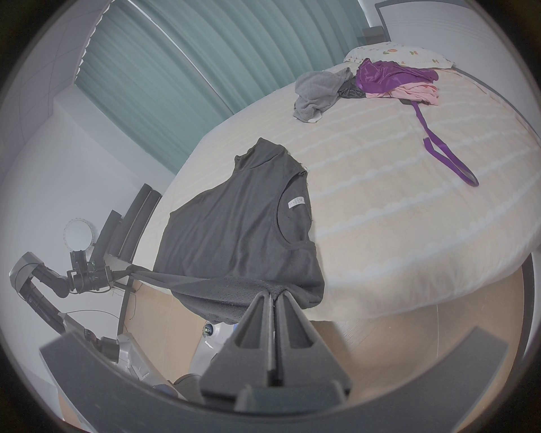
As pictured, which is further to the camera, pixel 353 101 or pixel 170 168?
pixel 170 168

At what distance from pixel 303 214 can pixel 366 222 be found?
10.2 cm

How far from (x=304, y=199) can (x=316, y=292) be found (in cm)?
15.7

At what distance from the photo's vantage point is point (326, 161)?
291 millimetres

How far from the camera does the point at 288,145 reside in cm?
39.6

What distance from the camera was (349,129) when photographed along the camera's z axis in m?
0.304

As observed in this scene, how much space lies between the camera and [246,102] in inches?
53.36

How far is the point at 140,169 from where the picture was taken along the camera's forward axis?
178.3 cm

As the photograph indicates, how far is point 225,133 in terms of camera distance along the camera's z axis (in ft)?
2.950

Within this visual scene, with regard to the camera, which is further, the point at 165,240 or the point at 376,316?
the point at 165,240

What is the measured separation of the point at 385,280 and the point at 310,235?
0.126 m

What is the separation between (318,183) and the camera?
0.898 feet

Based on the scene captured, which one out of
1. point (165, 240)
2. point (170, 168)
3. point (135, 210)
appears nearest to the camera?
point (165, 240)

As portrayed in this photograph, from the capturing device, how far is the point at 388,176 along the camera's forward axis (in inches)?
7.89

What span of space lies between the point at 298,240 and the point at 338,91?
0.555 m

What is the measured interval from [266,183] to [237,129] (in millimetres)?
646

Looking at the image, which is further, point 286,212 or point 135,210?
point 135,210

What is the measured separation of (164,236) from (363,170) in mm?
711

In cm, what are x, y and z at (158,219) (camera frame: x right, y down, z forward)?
(-63.5, 1.9, 70.8)

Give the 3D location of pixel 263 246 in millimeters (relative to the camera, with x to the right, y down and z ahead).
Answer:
(-11, 53, 256)

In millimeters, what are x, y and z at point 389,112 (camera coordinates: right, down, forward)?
(311, -270, 262)

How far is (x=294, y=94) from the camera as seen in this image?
27.11 inches

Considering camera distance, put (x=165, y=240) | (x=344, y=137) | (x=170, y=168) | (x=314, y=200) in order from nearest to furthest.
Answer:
1. (x=314, y=200)
2. (x=344, y=137)
3. (x=165, y=240)
4. (x=170, y=168)
